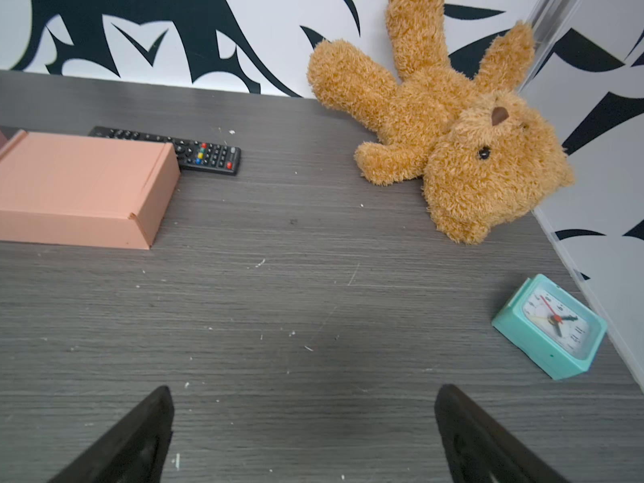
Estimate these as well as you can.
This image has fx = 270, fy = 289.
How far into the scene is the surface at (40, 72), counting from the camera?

444 mm

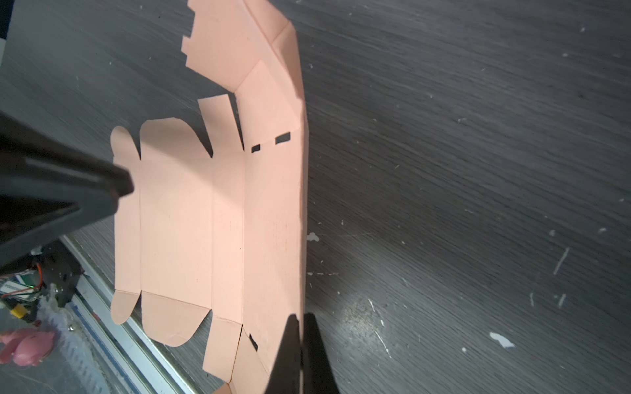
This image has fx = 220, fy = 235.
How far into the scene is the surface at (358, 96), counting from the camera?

169 mm

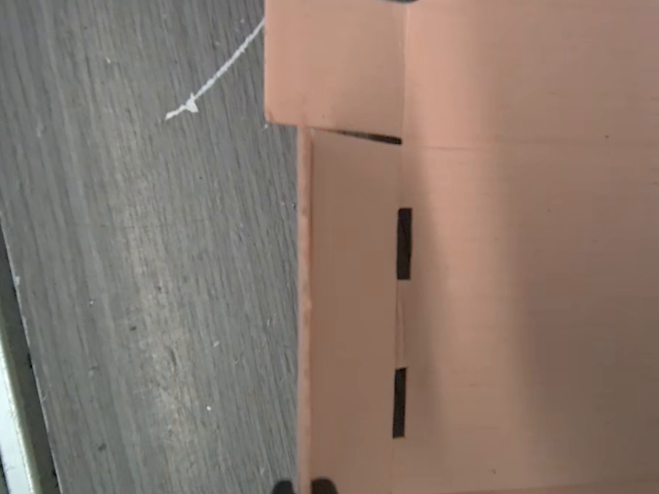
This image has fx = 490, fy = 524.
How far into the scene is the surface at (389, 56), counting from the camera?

147 mm

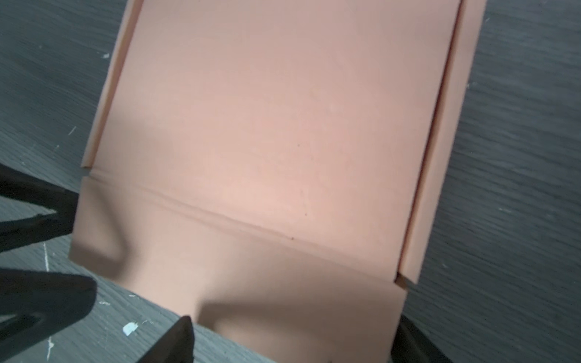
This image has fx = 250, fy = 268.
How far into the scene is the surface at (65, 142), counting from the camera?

185 mm

